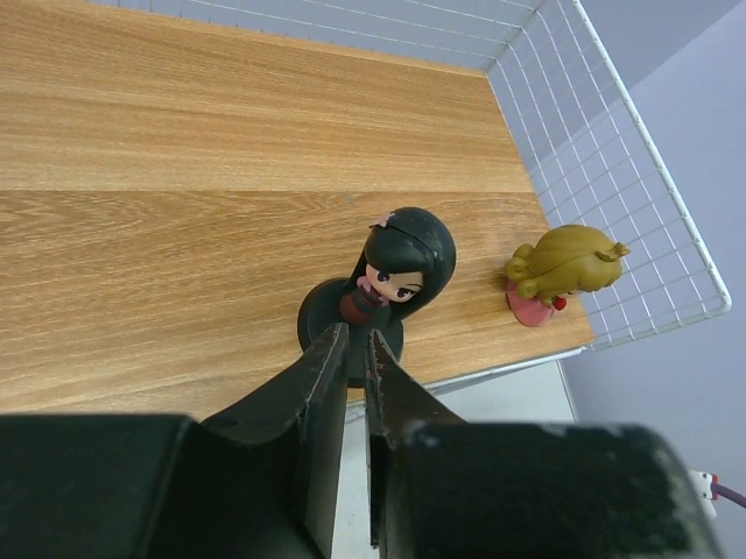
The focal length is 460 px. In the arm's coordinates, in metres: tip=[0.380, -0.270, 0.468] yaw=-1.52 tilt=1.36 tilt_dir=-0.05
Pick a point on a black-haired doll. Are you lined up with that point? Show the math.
Black-haired doll: pixel (405, 267)
Spot straight below the gripper: (317, 364)
Gap right in the image: about 0.009 m
Gap up in the image: about 0.021 m
Image right, in the arm's axes = (cos(yaw), sin(yaw)) = (cos(-1.52), sin(-1.52)) = (0.051, -0.999)
Image up, in the arm's axes = (-sin(yaw), cos(yaw)) = (0.999, 0.051)
Move = gap right * image right + gap up * image up = 0.009 * (0.051, -0.999) + 0.021 * (0.999, 0.051) = (0.021, -0.008) m
Goal = tip + move = (0.380, -0.270) + (0.021, -0.008) = (0.401, -0.278) m
Length of the move = sqrt(0.021^2 + (-0.008)^2) = 0.022 m
Lined up (within 0.02 m)? 0.022 >= 0.02, so no
